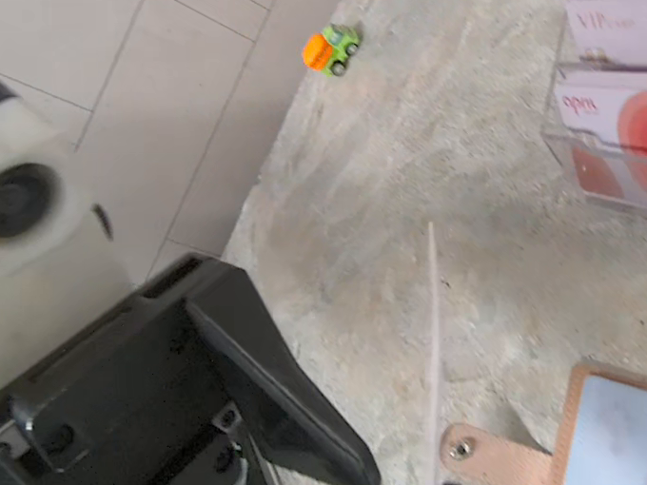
The point at [578, 111] sits 284 mm from the camera.
From the viewpoint of this photo, the point at [214, 87] is 753 mm away.
Comparing how far the point at [495, 463] and the point at [337, 53] are from the camera, the farther is the point at [337, 53].
Between the point at [578, 111] and the point at [342, 321], the distance is 264 mm.
